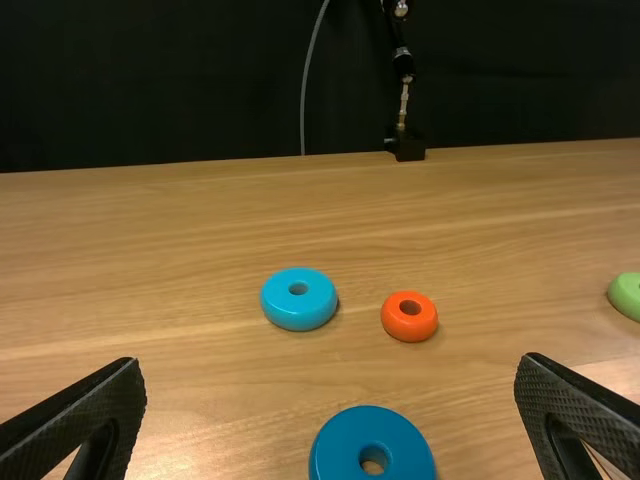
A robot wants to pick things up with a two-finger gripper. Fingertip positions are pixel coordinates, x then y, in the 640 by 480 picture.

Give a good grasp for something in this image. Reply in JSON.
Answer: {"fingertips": [[249, 306], [349, 303]]}

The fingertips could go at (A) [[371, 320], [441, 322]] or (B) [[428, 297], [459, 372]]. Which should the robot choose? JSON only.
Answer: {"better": "A", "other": "slips"}

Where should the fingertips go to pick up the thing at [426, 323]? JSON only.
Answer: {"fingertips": [[366, 313], [450, 332]]}

